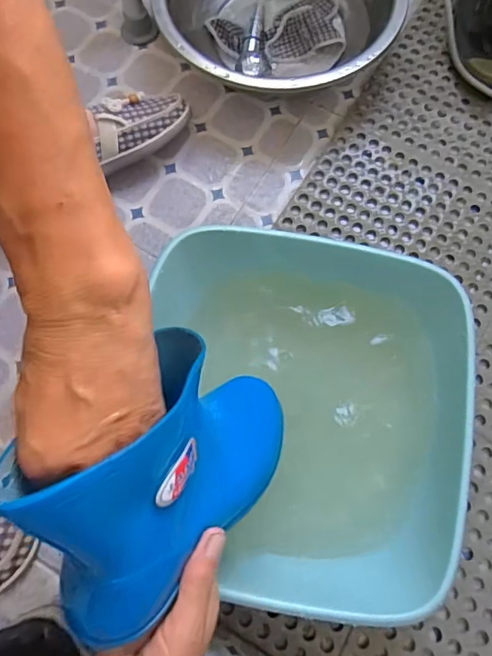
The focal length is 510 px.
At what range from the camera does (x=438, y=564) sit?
0.449 metres

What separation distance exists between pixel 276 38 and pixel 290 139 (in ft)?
0.492

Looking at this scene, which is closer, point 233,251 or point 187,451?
point 187,451

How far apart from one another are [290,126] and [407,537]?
515 millimetres

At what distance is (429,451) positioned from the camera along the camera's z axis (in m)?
0.498

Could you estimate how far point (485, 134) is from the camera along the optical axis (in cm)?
65.6

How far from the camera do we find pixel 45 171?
0.236 m

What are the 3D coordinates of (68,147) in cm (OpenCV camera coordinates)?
(-8.4, -8.6, 24.0)

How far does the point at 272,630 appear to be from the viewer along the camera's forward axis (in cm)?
54.0

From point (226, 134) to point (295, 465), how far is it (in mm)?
439

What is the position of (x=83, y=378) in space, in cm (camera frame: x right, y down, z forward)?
(-8.0, 2.4, 26.4)

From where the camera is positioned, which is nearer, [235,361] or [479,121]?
[235,361]

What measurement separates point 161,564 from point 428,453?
288 millimetres

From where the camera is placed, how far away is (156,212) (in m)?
0.652

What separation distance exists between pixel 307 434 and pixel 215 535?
0.197 m

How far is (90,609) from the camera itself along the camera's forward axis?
1.030 feet

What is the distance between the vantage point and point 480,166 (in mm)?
646

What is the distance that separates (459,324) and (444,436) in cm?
11.0

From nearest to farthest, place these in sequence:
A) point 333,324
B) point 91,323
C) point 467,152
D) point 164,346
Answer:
point 91,323 → point 164,346 → point 333,324 → point 467,152

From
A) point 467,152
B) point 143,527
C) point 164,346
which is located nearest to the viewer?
point 143,527

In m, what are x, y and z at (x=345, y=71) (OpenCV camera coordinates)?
(0.120, -0.311, 0.578)

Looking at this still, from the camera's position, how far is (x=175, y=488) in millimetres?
308

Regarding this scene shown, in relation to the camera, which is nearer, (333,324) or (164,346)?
(164,346)
